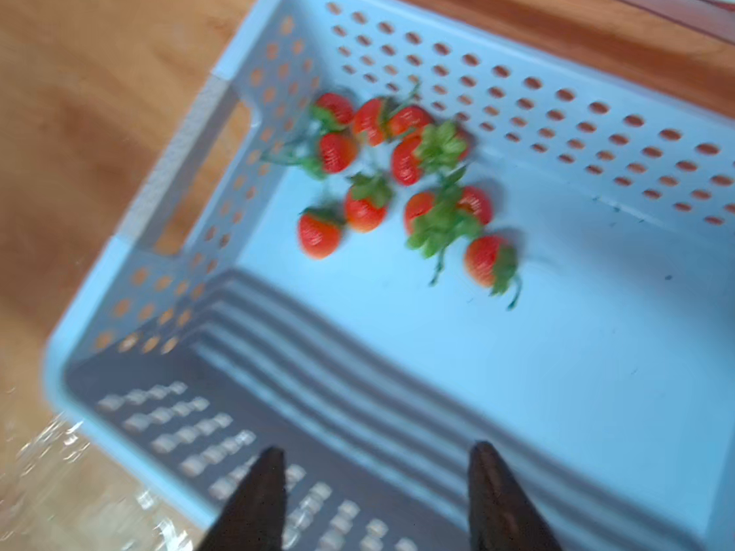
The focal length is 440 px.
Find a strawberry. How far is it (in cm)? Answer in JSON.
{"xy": [368, 196], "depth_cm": 26.2}
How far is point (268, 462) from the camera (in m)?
0.086
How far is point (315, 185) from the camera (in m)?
0.277
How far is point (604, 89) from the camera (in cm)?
19.4
